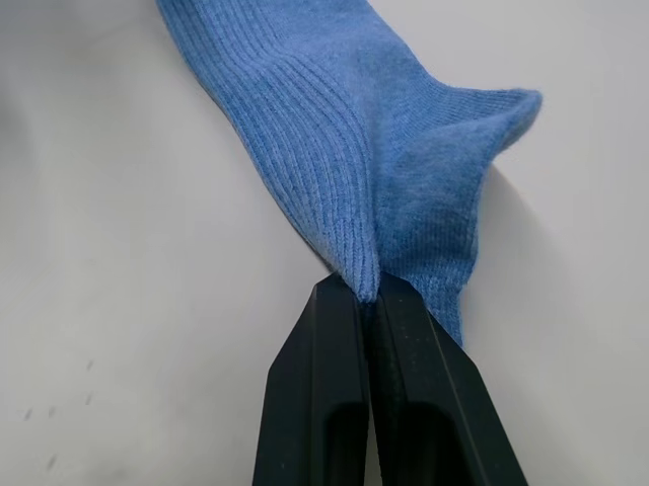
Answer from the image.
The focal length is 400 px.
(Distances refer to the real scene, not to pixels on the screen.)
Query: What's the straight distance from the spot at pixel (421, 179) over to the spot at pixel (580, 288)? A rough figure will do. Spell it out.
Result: five centimetres
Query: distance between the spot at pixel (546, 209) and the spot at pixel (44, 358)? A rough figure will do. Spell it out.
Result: fourteen centimetres
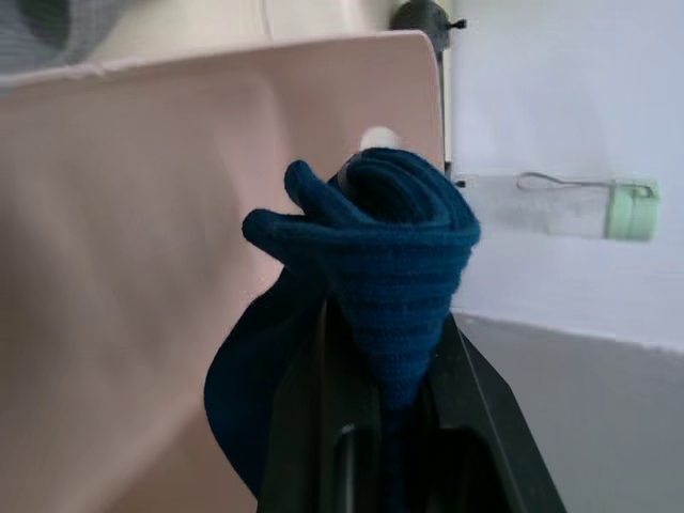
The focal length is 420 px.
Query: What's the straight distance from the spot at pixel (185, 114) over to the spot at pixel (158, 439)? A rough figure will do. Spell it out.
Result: fifteen centimetres
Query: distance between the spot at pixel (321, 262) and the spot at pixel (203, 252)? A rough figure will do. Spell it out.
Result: sixteen centimetres
